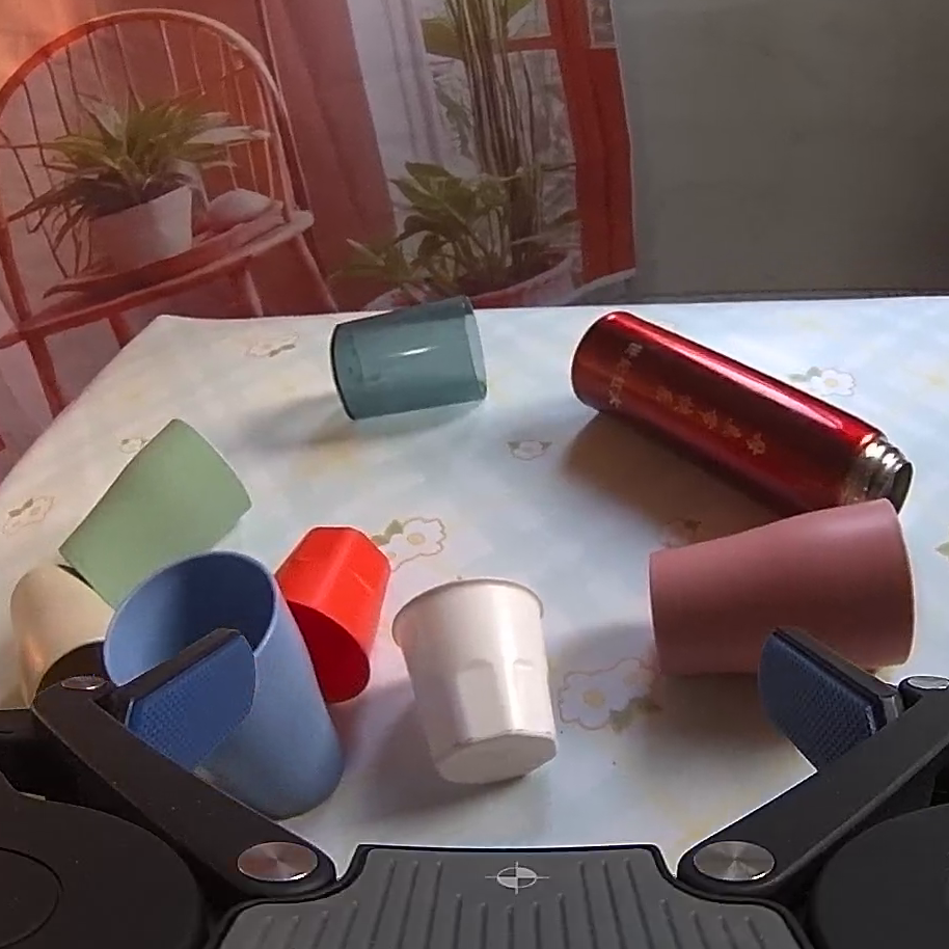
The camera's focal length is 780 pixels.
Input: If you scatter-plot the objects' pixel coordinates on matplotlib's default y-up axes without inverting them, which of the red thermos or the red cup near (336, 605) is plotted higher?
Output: the red cup
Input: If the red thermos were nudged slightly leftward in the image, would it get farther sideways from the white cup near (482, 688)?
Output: no
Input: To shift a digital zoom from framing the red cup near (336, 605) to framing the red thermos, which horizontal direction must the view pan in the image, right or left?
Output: right
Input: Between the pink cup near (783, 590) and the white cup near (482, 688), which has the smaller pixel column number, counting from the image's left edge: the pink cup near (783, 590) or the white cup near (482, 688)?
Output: the white cup
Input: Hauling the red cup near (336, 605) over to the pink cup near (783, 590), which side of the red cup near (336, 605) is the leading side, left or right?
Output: right
